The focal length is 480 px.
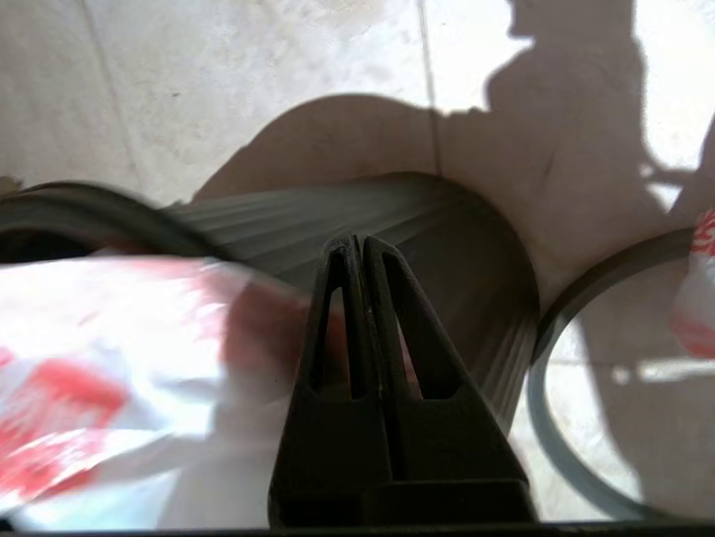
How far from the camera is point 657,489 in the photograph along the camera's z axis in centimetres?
37.2

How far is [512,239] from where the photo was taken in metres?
0.352

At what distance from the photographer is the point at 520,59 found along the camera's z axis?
311 mm

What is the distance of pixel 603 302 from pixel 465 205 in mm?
116

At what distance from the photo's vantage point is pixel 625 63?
293 millimetres

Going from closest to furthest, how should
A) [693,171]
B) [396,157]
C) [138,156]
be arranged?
[693,171] → [396,157] → [138,156]

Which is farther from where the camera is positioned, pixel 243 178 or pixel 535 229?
pixel 243 178

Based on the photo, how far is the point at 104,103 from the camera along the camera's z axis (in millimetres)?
445

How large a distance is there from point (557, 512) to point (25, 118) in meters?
0.651

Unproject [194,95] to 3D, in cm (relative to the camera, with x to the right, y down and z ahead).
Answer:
(-14.0, -14.8, 40.3)

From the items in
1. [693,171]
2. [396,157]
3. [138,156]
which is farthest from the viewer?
[138,156]

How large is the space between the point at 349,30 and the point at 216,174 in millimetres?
171

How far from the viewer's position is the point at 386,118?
1.159 feet

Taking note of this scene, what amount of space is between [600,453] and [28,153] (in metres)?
0.630

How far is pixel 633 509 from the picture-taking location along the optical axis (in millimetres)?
384

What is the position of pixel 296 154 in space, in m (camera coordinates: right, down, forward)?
(-0.050, -0.093, 0.388)

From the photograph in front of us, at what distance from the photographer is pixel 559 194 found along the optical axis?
33.2 cm

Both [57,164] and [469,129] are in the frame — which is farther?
[57,164]

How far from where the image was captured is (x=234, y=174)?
416mm

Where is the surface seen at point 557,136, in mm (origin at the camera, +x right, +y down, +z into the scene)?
(129, -85, 320)

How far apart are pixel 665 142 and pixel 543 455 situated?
0.248 metres

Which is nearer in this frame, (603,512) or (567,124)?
(567,124)

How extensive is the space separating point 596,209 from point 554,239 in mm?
32
